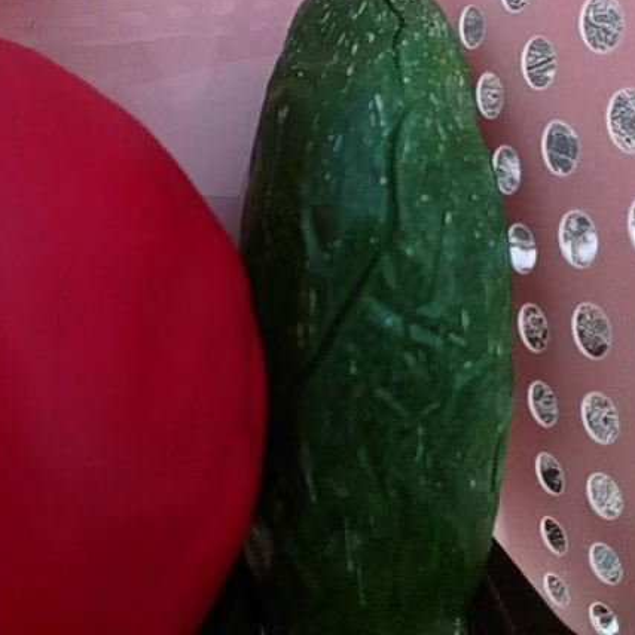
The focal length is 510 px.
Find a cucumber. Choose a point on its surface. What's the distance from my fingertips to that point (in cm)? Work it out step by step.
Where the fingertips would meet: pixel (368, 549), depth ~ 9.2 cm
Cucumber: pixel (374, 244), depth ~ 6.3 cm
Forward = object depth - fingertip depth = 6.3 - 9.2 = -2.9 cm
Right of the fingertips ~ 0.0 cm
Down from the fingertips ~ -5.8 cm
Straight-line distance = sqrt(forward**2 + right**2 + down**2) = sqrt((-2.9)**2 + 0.0**2 + (-5.8)**2) = 6.5 cm
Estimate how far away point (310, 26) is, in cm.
7.6
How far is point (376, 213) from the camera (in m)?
0.064
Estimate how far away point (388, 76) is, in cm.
6.8
